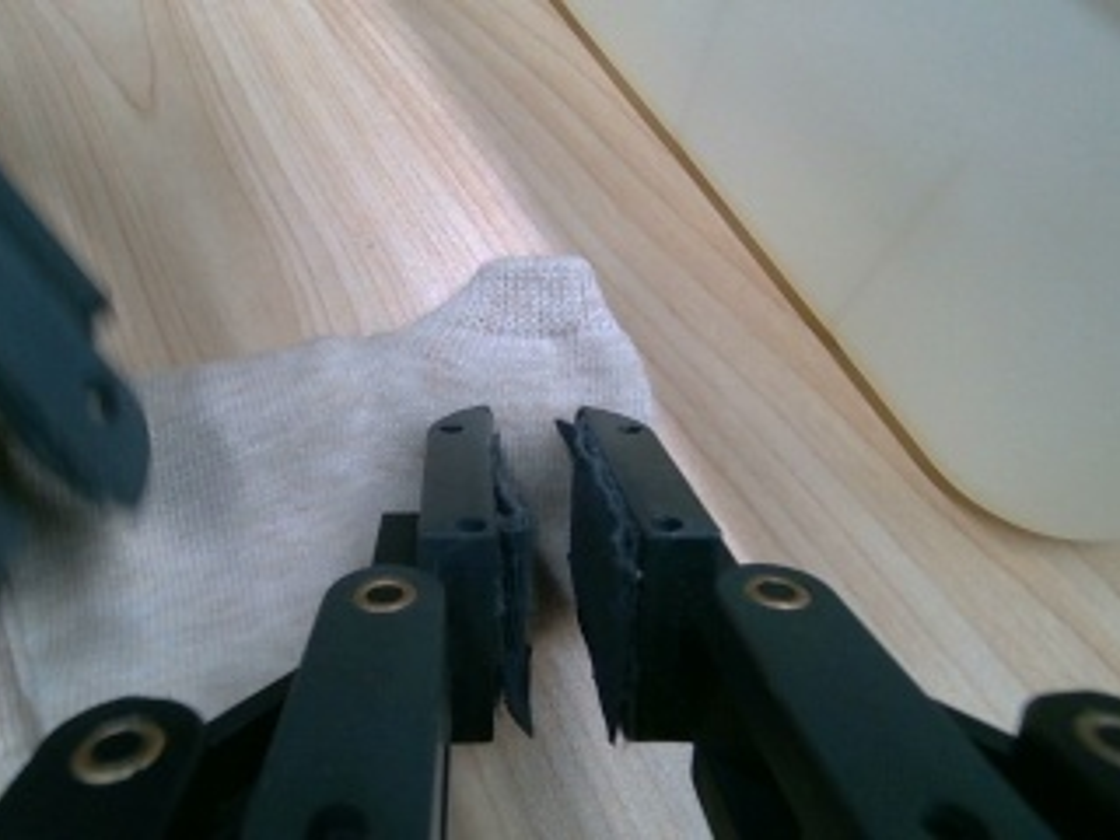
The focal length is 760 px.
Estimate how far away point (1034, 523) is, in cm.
12.8
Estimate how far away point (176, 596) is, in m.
0.108
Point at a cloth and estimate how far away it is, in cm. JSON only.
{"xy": [166, 593], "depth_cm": 11.0}
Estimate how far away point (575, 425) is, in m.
0.090
